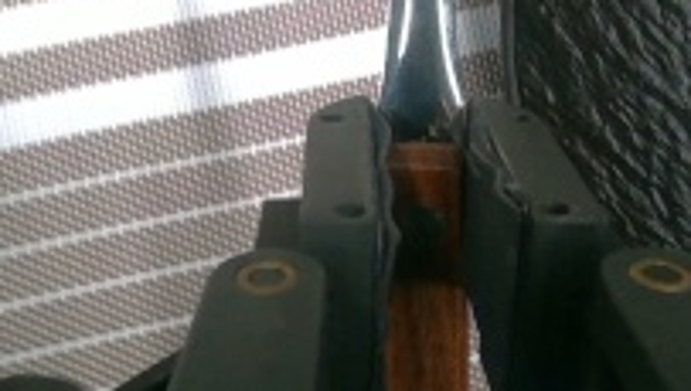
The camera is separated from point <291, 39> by 7.3 in.
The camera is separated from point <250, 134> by 7.3 in.
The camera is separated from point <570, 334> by 3.0 in.
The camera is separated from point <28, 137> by 7.1 in.
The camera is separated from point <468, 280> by 3.5 in.
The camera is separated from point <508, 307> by 3.1 in.
